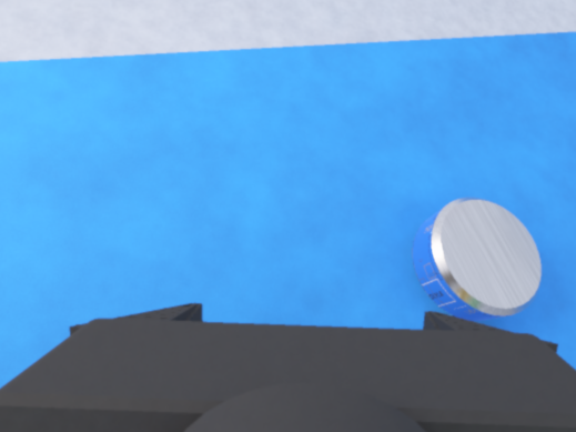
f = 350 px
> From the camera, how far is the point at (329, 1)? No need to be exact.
~57 in
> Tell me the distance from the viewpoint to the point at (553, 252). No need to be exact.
~11 in
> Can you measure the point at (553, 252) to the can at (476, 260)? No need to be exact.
~4 in
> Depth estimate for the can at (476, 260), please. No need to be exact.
~9 in
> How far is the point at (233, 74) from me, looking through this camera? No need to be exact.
~12 in
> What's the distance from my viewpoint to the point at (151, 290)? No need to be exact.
~9 in
